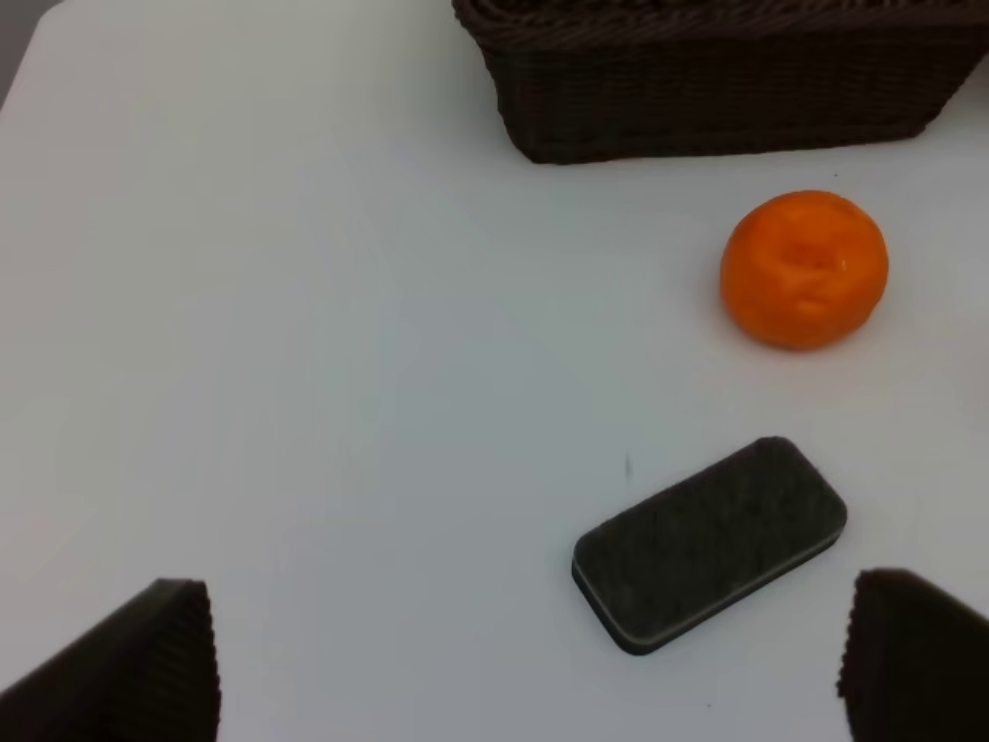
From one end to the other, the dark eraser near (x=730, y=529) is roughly 11 cm.
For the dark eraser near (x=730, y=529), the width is 5 cm.
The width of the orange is 7 cm.
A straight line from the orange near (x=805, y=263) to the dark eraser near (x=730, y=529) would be 13 cm long.
